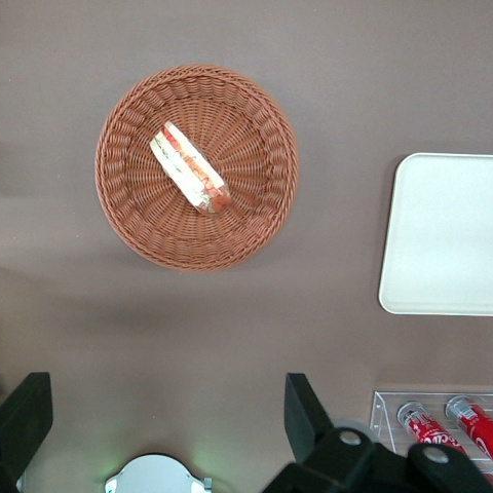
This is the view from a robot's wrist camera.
[INFO] sideways and up-down fingertip shift to the sandwich (mm; use signs: + is right and up): (0, 98)
[INFO] remaining stroke from the fingertips to the sandwich (mm): 385
